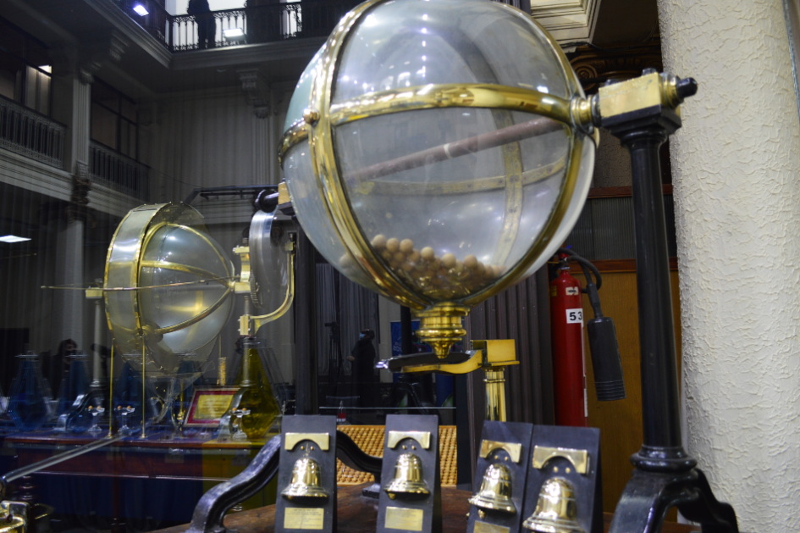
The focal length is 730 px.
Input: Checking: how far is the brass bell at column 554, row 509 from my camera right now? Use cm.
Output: 113.0 cm
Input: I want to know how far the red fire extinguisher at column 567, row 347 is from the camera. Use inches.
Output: 106.5 in
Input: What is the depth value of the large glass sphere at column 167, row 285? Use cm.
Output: 271.9 cm
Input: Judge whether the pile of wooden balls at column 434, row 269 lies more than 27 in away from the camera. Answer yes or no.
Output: yes
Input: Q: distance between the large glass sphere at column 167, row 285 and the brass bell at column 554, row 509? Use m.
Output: 1.963 m
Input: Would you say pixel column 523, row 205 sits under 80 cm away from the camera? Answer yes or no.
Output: no
